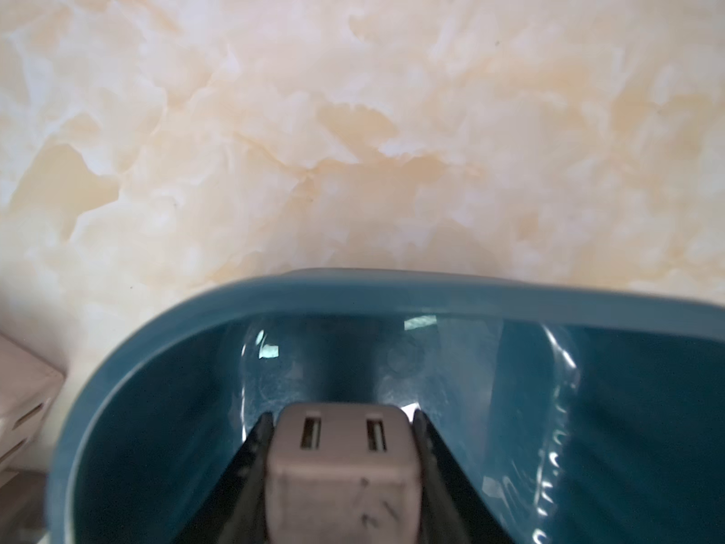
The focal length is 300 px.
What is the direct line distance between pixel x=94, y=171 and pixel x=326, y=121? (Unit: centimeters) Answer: 8.7 cm
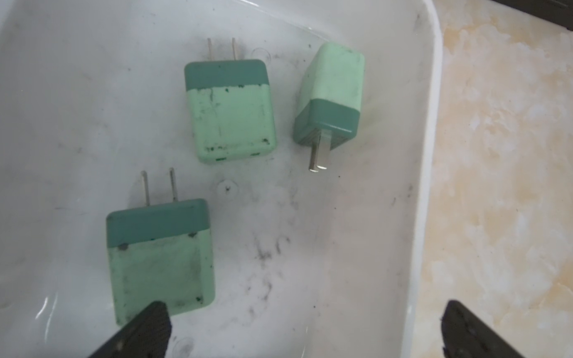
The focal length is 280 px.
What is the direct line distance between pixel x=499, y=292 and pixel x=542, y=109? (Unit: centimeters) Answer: 15.0 cm
